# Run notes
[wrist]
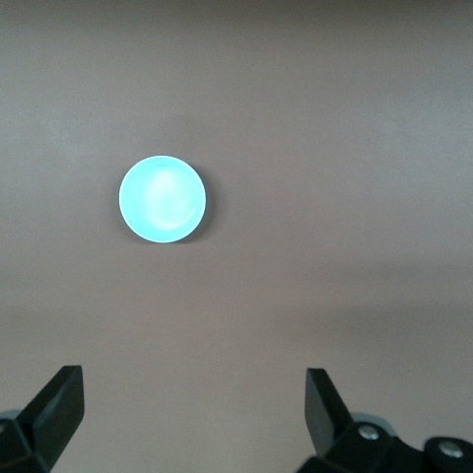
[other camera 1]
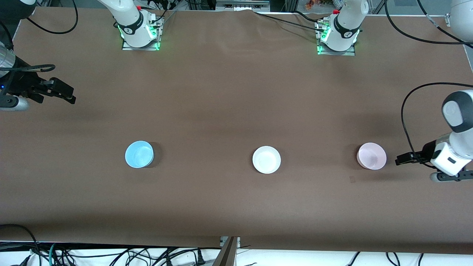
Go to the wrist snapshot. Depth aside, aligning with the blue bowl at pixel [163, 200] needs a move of 75mm left and 68mm up.
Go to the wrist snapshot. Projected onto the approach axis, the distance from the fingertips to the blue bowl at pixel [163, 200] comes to 415mm.
